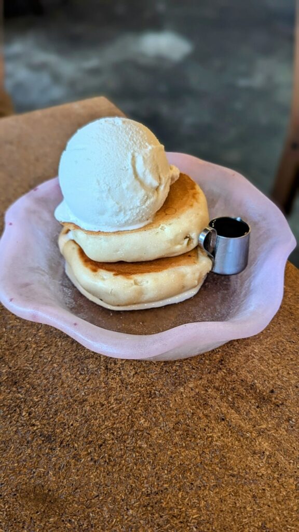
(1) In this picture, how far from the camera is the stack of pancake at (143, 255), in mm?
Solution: ~427 mm
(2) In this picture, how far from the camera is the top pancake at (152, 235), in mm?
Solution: ~422 mm
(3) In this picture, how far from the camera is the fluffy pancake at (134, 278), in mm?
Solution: ~419 mm
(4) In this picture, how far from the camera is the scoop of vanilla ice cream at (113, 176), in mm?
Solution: ~408 mm
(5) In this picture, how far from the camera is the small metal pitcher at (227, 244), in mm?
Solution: ~425 mm
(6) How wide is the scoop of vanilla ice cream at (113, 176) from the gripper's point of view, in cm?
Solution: ~7.2 cm
